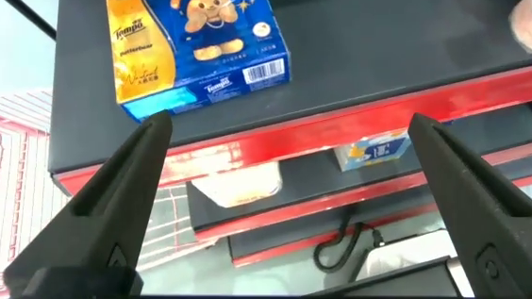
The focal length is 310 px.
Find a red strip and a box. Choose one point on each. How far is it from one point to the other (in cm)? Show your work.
Red strip: pixel (363, 122), depth: about 31.2 cm
Box: pixel (194, 38), depth: about 28.5 cm
Gap in the image plane: about 18.1 cm
Depth gap = 31.2 - 28.5 = 2.7 cm
Total distance = sqrt(gap in the image plane^2 + depth gap^2) = sqrt(18.1^2 + 2.7^2) = 18.3 cm
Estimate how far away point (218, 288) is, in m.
1.141
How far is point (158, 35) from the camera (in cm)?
28.9
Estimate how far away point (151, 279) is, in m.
1.167
